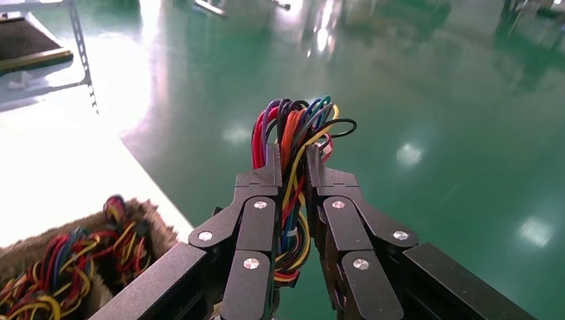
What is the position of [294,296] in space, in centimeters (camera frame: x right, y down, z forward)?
(4.4, 50.0, 138.4)

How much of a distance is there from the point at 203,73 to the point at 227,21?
113.0 cm

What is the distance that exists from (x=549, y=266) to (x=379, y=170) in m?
0.846

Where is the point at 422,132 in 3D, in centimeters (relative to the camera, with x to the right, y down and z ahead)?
(88.2, -17.4, 238.7)

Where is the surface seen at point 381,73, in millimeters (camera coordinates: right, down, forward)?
(789, -694, 3006)

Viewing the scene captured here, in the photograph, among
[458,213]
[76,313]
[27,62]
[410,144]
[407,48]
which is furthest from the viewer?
[407,48]

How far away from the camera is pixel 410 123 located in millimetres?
2472

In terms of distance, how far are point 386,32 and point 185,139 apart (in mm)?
2652

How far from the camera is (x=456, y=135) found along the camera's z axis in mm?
2420

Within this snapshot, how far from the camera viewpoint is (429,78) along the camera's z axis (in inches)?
120.29

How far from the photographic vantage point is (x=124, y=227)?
370 millimetres

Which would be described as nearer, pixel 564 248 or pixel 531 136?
pixel 564 248

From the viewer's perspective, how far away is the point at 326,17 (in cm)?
394.3

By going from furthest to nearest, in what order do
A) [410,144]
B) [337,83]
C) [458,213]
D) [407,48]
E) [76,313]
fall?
[407,48] > [337,83] > [410,144] > [458,213] > [76,313]

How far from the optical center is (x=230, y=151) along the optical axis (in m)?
2.004

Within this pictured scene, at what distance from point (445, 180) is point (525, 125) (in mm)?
1048

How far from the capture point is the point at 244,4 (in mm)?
3993

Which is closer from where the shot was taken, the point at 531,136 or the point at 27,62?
the point at 27,62

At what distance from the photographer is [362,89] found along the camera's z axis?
275.6cm

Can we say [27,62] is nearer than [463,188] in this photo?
Yes

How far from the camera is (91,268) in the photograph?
1.165ft

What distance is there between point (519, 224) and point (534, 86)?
1881 millimetres

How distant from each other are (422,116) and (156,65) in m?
1.910
